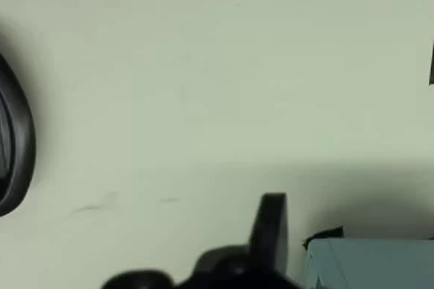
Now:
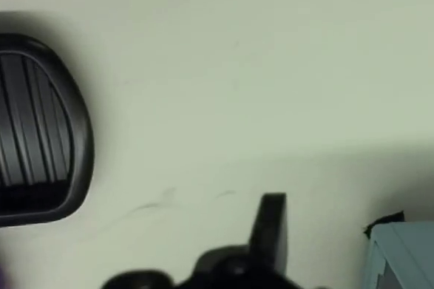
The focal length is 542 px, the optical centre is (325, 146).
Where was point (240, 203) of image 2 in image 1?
[183, 210]
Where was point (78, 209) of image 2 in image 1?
[17, 208]
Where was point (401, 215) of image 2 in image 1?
[340, 231]
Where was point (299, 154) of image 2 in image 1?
[244, 166]
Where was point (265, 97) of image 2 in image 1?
[212, 109]
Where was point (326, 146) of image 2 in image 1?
[271, 160]
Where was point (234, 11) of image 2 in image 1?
[186, 25]
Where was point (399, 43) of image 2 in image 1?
[347, 66]
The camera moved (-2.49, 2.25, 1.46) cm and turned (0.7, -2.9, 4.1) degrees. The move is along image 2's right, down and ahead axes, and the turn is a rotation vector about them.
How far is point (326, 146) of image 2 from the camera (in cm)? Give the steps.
Match in image 1: (271, 160)
Lens distortion: small
Without the rotation = (271, 160) rotated by (-0.7, 2.9, -4.1) degrees = (300, 169)
Parallax in x = 300 − 326 = -26 px
Pixels from centre = 300 − 325 = -25 px
Depth = (focal length × move right − pixels from centre × move ahead) ÷ parallax = (542 × (-2.49) − (-25) × 1.46) ÷ (-26) = (-1349.58 − (-36.5)) ÷ (-26) = -1313.08 ÷ (-26) = 50.5 cm
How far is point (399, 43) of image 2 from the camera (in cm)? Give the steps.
Match in image 1: (347, 66)
Lens distortion: small
Without the rotation = (347, 66) rotated by (-0.7, 2.9, -4.1) degrees = (369, 70)
Parallax in x = 369 − 399 = -30 px
Pixels from centre = 369 − 325 = 44 px
Depth = (focal length × move right − pixels from centre × move ahead) ÷ parallax = (542 × (-2.49) − 44 × 1.46) ÷ (-30) = (-1349.58 − 64.24) ÷ (-30) = -1413.82 ÷ (-30) = 47.1 cm
